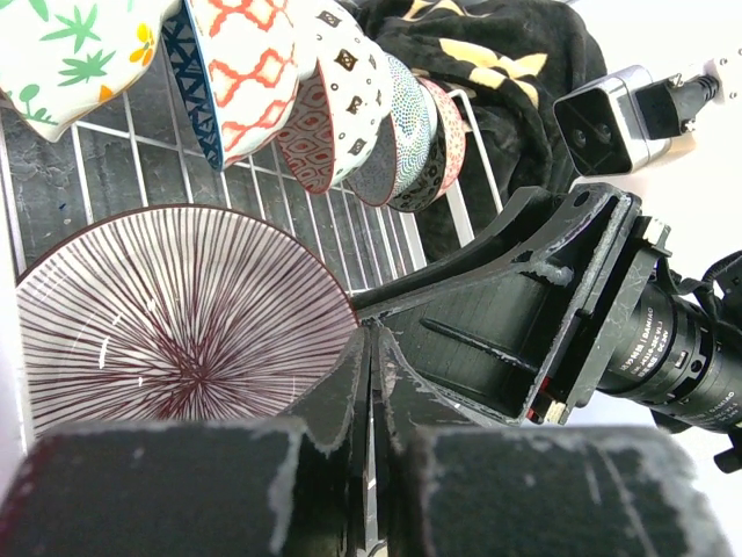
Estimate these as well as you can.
- Would the gripper have to move left or right to meet the bowl at [187, 312]?
= left
- Please estimate how far the bowl at [187, 312] lies ahead of the gripper tips along its pointing axis. (Unit: cm) Round it. Number only.
= 2
